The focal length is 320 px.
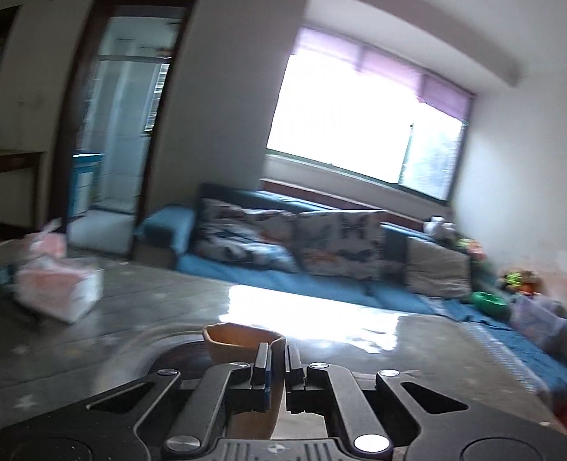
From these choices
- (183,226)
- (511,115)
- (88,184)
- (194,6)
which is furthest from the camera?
(88,184)

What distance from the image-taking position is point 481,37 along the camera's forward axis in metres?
2.169

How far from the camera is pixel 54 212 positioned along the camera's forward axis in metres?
2.060

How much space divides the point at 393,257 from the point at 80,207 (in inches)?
123.70

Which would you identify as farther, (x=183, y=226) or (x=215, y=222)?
(x=215, y=222)

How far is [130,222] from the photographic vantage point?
126.88 inches

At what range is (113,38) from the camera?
10.582 ft

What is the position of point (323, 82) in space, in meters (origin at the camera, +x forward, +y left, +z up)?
(2.831, -0.380, 1.419)

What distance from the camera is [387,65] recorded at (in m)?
2.828

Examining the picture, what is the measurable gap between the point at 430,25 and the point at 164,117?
226.4cm

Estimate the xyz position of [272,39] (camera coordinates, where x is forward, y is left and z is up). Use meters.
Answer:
(2.018, 0.068, 1.376)

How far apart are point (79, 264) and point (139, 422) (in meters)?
0.460

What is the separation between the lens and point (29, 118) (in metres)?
1.796

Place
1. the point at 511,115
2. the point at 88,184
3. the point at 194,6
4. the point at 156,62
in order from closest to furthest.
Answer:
1. the point at 194,6
2. the point at 511,115
3. the point at 88,184
4. the point at 156,62

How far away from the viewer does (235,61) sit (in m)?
2.019

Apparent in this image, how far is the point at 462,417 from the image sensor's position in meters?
0.060

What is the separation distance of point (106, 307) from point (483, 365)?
0.751m

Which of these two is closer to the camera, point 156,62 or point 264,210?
point 264,210

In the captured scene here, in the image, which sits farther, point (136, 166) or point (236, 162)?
point (136, 166)

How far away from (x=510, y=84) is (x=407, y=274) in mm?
2194

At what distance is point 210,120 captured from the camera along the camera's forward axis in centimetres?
209.1

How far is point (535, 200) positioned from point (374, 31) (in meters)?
2.031

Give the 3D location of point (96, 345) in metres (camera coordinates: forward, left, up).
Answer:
(0.358, 0.251, -0.146)
